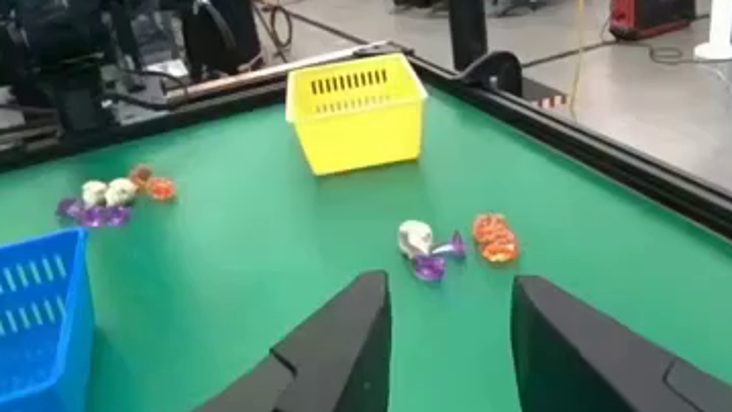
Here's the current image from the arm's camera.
Input: How much depth separates the surface at 447,227 from the surface at 714,37, in inches?
Output: ~88.9 inches
Input: Need depth of the surface at 233,88 from the camera. Answer in inches.
Output: ~32.1 inches
Input: distance from camera to the surface at 441,396, in inches?
Output: ~14.0 inches
Input: At what distance from the camera does the surface at 31,302 appear, in inches?
Output: ~17.4 inches
Input: How far off is the surface at 637,343 from whoever took this picture, in inches?
Output: ~3.0 inches
Input: From the camera's point of view, is the surface at 541,249 more than 40 inches away?
Output: no
